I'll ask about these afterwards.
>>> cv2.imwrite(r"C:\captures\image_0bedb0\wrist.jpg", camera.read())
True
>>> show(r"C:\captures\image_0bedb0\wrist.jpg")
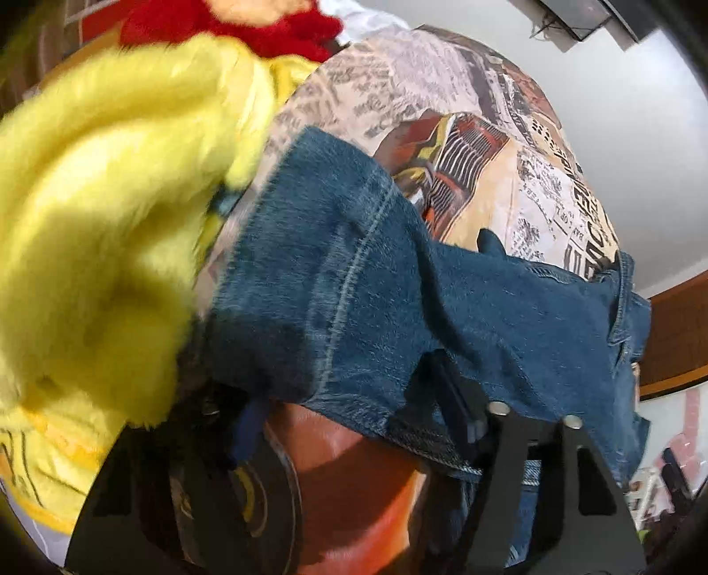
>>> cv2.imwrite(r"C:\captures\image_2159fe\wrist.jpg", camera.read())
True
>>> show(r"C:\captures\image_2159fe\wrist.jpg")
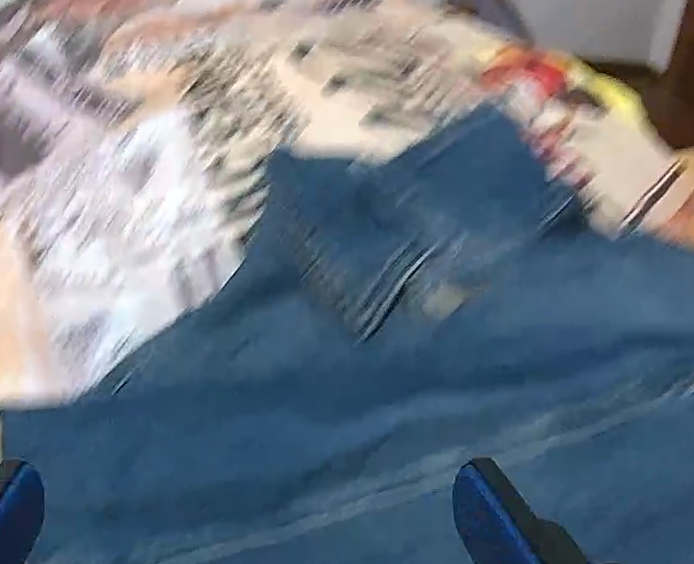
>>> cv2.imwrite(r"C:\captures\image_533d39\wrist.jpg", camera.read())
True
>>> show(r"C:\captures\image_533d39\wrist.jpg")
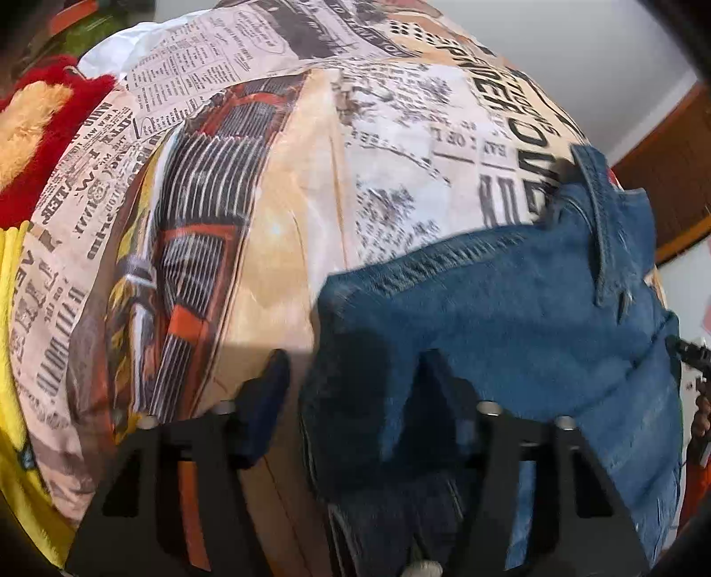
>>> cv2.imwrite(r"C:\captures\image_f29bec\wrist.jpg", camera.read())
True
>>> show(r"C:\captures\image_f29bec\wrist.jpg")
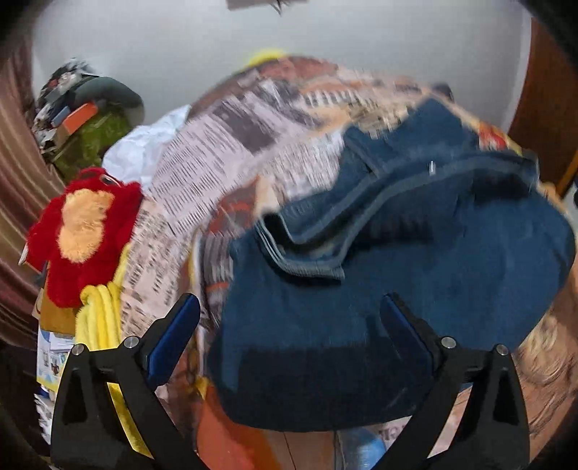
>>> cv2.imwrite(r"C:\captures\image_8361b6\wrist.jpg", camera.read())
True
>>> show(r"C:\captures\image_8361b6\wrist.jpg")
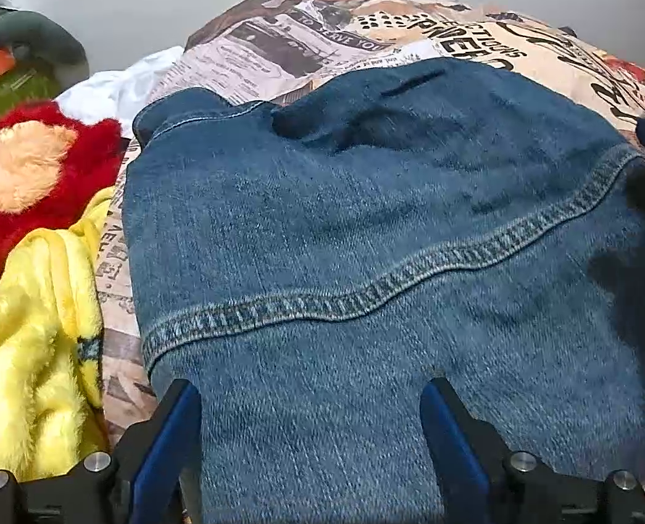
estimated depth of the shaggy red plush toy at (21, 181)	12.1 in.
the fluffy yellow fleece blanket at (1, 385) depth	4.3 in.
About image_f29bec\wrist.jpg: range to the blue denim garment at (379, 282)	6.6 in.
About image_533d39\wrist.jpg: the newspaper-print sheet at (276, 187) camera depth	5.5 in.
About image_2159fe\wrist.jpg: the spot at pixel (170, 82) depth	18.3 in.
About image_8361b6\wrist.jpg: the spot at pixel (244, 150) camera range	7.3 in.
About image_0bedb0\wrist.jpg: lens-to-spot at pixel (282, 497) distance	3.4 in.
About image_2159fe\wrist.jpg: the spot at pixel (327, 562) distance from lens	7.7 in.
